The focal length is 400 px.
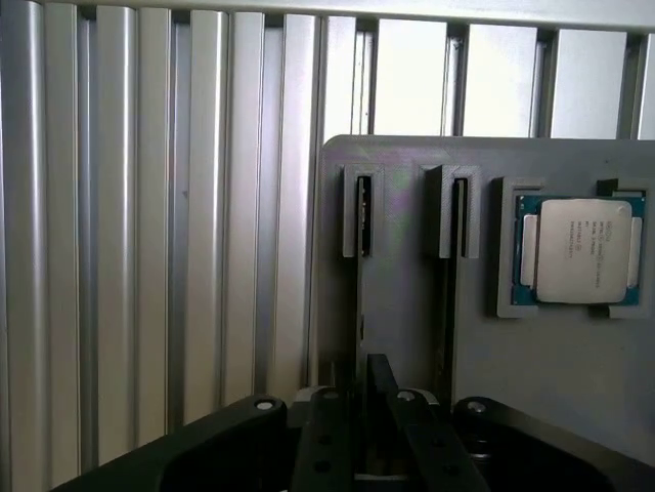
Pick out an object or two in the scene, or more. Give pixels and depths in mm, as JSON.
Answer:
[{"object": "edge-on ram", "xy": [360, 309], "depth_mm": 160}]

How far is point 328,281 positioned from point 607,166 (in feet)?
0.428

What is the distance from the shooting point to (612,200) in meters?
0.159

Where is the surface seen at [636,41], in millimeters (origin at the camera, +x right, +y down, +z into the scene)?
(138, -93, 178)

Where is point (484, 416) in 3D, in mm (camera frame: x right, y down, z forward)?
(38, 40, 96)

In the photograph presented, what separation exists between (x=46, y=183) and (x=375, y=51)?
0.514 feet

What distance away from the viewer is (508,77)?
0.176 meters

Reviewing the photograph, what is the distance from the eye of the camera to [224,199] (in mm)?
179

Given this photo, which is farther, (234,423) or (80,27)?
(80,27)

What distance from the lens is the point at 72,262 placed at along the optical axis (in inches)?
7.05

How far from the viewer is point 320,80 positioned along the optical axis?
6.92 inches

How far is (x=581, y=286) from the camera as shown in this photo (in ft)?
0.530

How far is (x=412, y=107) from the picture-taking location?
0.176 m

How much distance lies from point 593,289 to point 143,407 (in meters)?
0.201

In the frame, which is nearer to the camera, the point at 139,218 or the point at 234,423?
the point at 234,423

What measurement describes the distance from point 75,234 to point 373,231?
0.434 ft

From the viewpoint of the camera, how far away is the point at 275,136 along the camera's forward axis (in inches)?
7.01
